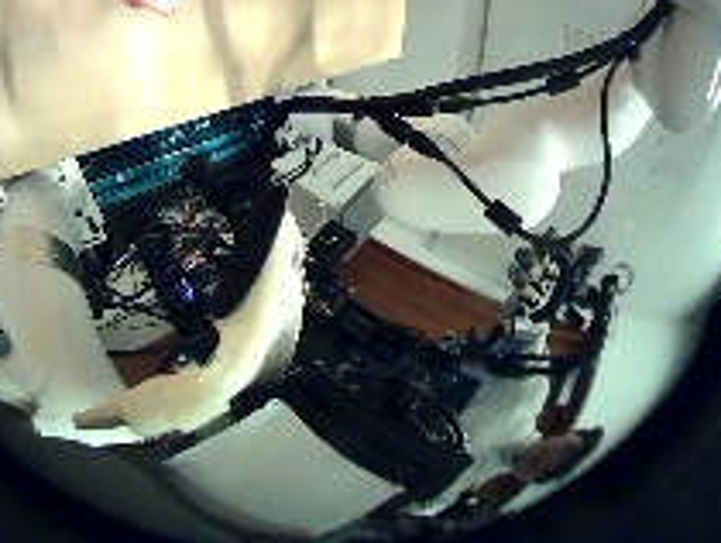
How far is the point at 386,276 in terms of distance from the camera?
168.9cm

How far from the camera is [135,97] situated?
0.171 metres

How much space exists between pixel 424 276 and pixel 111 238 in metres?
1.519

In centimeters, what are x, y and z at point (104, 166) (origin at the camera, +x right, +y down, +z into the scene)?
(-32.1, -7.5, 23.2)

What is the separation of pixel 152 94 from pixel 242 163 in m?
0.227

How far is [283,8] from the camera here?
20.9 cm

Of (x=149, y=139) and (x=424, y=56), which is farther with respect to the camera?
(x=424, y=56)

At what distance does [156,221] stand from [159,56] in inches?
11.21

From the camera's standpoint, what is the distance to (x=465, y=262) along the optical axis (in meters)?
1.625

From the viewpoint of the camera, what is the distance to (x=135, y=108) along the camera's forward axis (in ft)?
0.589

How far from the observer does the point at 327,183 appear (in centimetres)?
123.5

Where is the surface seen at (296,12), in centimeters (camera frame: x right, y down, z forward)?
(-8.2, -34.4, 22.8)

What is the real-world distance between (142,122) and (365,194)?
1131 mm

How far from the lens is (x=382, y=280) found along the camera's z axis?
1684 mm

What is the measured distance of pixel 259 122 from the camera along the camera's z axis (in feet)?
1.197

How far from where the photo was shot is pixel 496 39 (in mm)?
674

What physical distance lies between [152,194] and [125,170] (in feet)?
0.219

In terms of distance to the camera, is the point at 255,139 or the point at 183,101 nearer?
the point at 183,101

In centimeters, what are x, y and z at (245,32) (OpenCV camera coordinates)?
(-14.2, -26.9, 20.1)

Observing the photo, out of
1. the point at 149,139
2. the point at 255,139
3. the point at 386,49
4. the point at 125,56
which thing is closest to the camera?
the point at 125,56

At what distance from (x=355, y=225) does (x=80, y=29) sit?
52.44 inches

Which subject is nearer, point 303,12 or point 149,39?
point 149,39

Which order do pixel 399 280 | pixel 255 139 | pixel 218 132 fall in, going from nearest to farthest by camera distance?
pixel 218 132 → pixel 255 139 → pixel 399 280
